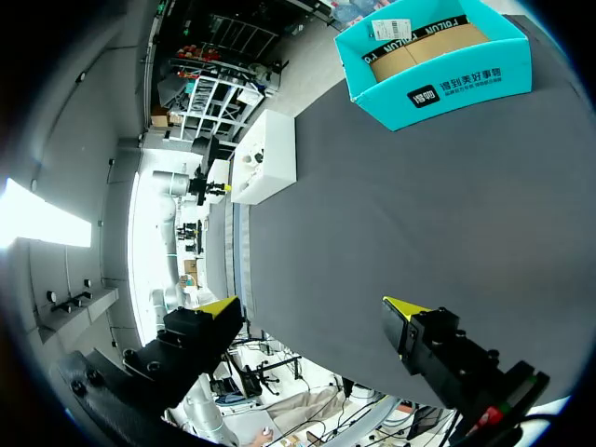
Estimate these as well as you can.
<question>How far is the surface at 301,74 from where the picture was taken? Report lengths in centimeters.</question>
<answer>Around 219 centimetres.</answer>
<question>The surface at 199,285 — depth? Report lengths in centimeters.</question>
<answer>Estimated at 396 centimetres.</answer>
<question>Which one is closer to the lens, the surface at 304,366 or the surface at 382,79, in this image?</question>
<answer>Closer: the surface at 382,79</answer>
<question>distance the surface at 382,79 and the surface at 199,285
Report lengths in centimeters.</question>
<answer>The distance is about 489 centimetres.</answer>
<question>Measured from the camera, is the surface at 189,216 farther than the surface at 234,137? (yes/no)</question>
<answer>No</answer>
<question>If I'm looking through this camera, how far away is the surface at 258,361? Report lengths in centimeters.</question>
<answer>Around 283 centimetres.</answer>
